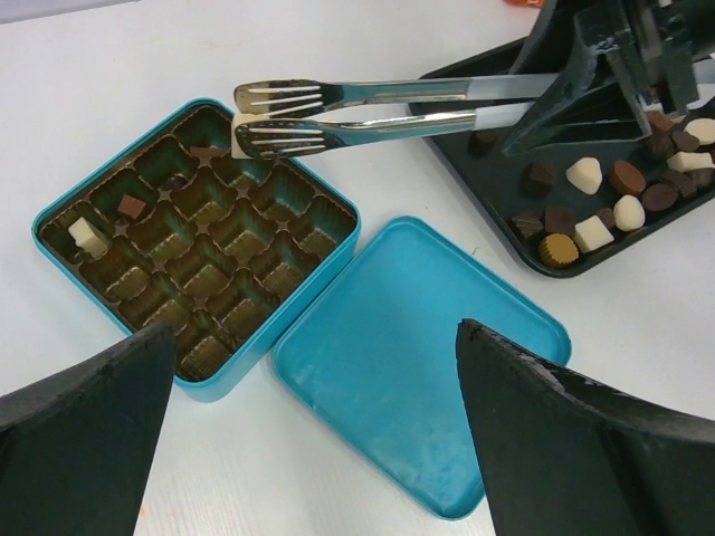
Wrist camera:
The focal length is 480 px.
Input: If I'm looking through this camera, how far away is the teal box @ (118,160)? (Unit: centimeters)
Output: ~35.9 centimeters
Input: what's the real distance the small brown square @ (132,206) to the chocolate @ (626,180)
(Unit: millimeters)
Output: ~441 millimeters
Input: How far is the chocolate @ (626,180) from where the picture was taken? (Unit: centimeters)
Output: ~47.1 centimeters
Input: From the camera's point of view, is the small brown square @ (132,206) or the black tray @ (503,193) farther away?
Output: the black tray
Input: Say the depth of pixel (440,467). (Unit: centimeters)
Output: ~35.5 centimeters
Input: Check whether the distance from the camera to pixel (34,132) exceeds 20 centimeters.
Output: yes
